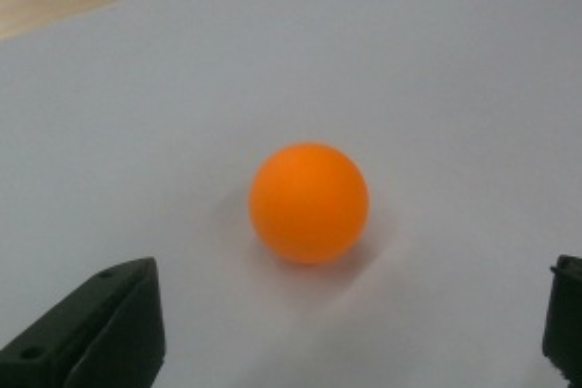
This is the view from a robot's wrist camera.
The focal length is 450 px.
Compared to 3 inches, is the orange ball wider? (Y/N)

N.

